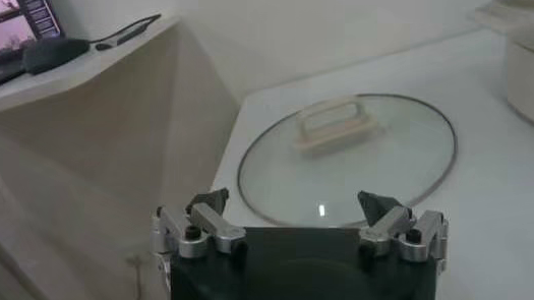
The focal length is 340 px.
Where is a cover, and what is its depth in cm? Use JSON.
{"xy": [345, 155], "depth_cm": 42.6}
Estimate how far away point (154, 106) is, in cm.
76.8
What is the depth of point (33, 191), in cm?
91.0
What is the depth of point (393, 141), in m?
0.419
